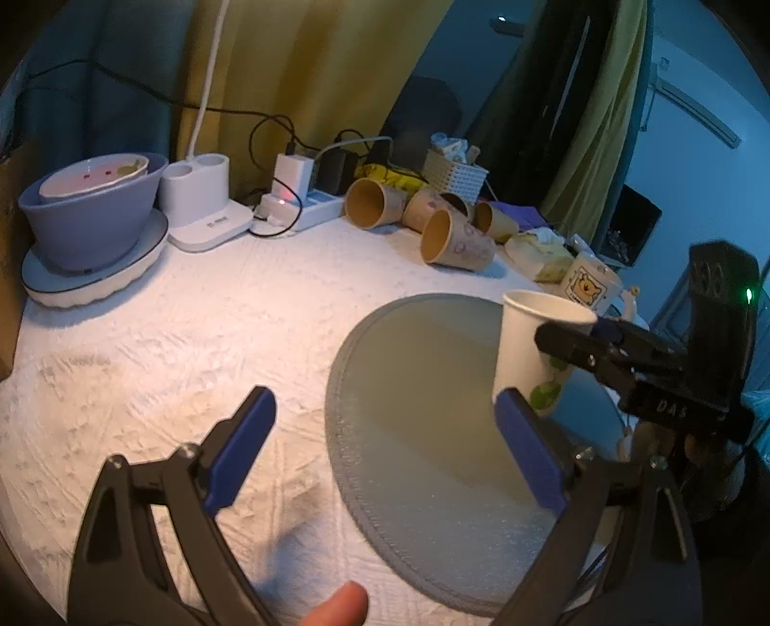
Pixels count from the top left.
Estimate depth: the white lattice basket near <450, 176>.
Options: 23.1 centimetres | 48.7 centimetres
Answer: 48.7 centimetres
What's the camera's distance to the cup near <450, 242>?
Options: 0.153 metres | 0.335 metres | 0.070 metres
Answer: 0.335 metres
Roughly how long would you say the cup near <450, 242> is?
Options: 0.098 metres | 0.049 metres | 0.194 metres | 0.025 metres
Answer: 0.098 metres
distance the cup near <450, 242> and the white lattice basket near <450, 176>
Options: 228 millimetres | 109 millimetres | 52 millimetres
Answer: 228 millimetres
